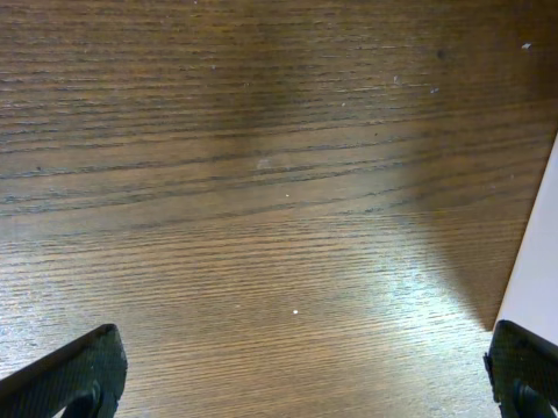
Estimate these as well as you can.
Estimate the distance that separates the surface at (223, 339) and the surface at (403, 321). Measure in millimeters. Answer in JSON. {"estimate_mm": 82}
Estimate the distance that separates the surface at (284, 84) and the surface at (393, 67). Measure in millimeters. Answer in JSON. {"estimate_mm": 37}
Estimate the distance that separates the surface at (226, 168) and the surface at (440, 63). Measure in millimeters. Answer in JSON. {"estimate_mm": 81}
